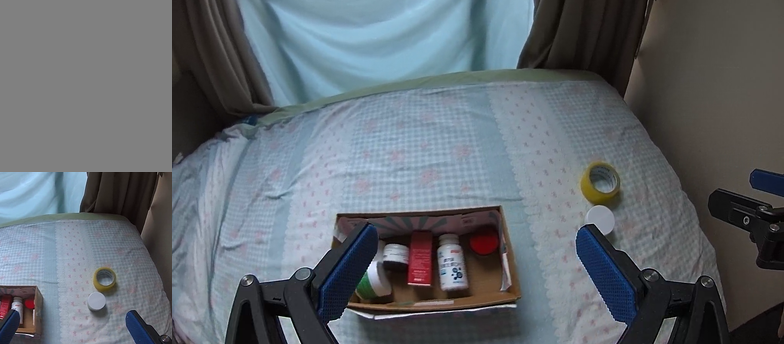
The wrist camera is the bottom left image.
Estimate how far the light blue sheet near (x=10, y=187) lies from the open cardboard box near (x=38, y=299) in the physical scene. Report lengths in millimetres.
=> 884 mm
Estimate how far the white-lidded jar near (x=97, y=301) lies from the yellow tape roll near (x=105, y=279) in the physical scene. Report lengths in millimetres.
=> 128 mm
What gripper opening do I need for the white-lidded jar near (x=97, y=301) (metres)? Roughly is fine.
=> 0.07 m
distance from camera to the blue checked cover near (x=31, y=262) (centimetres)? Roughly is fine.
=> 58 cm
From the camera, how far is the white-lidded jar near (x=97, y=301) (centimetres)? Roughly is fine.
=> 45 cm
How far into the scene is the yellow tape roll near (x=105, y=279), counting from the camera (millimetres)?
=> 533 mm
